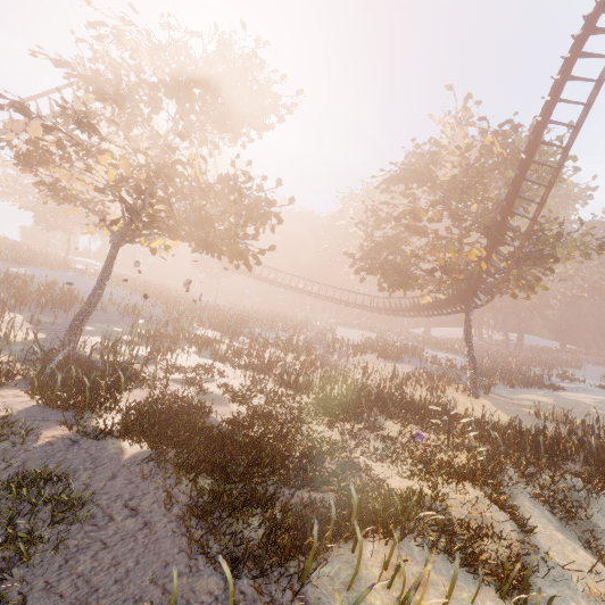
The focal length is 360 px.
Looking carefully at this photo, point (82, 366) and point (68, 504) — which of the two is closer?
point (68, 504)

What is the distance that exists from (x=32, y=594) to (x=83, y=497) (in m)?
2.40

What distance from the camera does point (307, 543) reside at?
7106mm

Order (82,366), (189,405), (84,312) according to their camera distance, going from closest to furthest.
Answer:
(189,405) → (82,366) → (84,312)

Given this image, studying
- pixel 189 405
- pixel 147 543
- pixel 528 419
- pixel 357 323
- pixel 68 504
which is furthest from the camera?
pixel 357 323

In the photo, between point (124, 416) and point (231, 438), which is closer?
point (231, 438)

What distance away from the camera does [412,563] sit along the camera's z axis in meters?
8.03

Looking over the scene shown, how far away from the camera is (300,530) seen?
7.34 m

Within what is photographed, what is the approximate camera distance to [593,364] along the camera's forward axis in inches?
2427

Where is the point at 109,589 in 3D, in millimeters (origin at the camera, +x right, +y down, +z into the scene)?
(-2852, 4245, 5709)

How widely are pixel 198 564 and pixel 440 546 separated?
5.69m

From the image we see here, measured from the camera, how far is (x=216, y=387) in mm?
17004

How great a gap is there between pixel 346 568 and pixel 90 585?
14.2 ft

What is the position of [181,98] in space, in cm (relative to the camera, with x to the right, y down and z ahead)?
(-495, -841, 1469)

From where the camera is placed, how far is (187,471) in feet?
30.7

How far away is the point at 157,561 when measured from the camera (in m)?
6.40

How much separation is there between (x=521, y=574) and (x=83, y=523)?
30.4 feet

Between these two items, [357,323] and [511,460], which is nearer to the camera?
[511,460]

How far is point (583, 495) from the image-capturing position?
11508 millimetres

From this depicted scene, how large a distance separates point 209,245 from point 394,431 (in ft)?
38.6

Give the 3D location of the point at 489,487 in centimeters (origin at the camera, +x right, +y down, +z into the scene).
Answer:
(587, 575, 1150)

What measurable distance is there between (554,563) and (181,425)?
1060 cm

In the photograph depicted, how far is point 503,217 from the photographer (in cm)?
1916
